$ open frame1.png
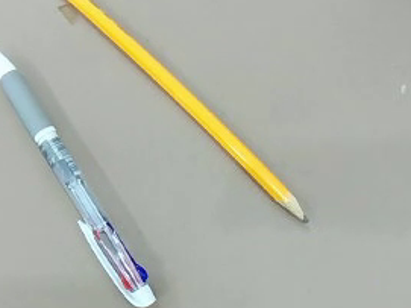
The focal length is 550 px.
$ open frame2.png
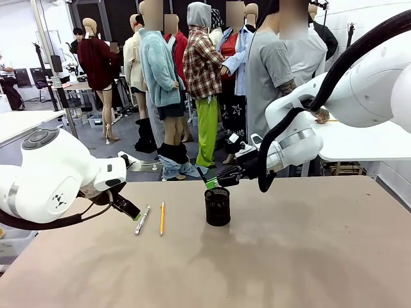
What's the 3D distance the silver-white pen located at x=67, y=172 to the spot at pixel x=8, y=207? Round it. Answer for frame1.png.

Approximately 3 cm.

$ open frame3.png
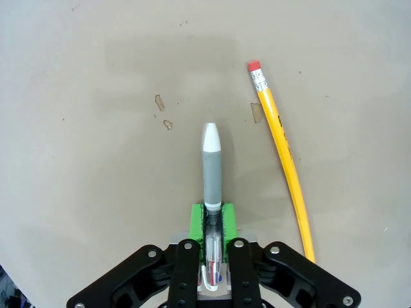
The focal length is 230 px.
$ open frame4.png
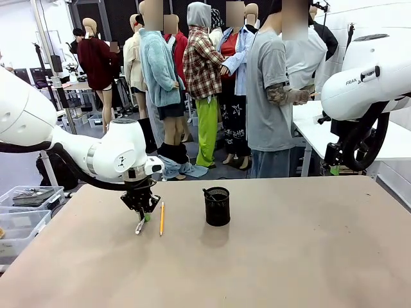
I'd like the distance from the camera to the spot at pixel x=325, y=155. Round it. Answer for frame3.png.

14 cm or so.

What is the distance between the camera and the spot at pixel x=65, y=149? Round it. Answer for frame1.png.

24 cm.

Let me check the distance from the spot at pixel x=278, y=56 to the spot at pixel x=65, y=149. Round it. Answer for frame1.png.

It comes to 11 cm.

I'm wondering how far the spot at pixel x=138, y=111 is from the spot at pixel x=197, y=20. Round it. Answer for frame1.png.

About 5 cm apart.

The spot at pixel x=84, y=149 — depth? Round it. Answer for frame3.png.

15 cm or so.

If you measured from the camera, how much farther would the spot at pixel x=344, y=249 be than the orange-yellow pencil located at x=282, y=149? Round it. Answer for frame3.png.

Roughly 3 cm farther from the camera.

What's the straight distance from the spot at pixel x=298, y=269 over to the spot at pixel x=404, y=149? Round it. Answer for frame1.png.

Around 8 cm.

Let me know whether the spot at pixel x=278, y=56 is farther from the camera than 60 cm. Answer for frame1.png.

no

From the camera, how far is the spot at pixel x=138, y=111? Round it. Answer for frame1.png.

About 25 cm from the camera.

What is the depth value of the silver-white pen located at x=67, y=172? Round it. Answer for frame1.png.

About 24 cm from the camera.

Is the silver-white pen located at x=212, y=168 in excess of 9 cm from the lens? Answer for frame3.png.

yes

